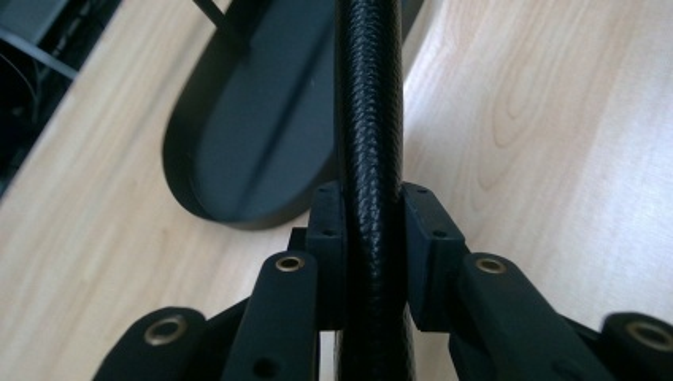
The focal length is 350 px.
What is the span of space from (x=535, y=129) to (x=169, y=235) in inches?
11.23

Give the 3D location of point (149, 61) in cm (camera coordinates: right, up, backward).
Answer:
(-19.9, 13.8, -36.4)

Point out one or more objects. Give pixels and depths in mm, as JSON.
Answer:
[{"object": "black rod", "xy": [369, 119], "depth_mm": 95}]

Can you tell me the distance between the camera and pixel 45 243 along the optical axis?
33.4cm

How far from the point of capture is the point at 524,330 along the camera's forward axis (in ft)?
0.175

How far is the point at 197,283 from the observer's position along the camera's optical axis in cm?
26.4

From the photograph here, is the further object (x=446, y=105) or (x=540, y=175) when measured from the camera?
(x=446, y=105)

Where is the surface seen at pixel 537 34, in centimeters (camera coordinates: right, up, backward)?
(13.6, 10.7, -23.2)

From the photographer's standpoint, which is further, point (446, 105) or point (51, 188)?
point (51, 188)

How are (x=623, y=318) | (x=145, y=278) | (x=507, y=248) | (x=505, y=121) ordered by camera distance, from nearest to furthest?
(x=623, y=318)
(x=507, y=248)
(x=505, y=121)
(x=145, y=278)

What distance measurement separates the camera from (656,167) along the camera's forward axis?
0.618 feet

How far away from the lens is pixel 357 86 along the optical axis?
9.7cm

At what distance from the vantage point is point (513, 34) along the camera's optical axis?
0.781 feet

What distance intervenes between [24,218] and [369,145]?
0.427 metres

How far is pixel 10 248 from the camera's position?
351mm

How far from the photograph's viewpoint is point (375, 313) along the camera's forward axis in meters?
0.088

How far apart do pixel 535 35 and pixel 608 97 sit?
6.3 cm

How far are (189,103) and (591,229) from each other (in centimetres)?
29.9
